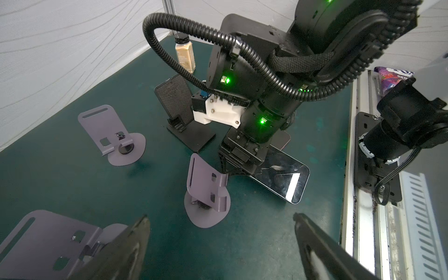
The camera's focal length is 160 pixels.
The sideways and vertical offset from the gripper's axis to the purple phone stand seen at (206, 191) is 1.9 cm to the left and 8.2 cm down.
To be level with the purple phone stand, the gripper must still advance 10.6 cm.
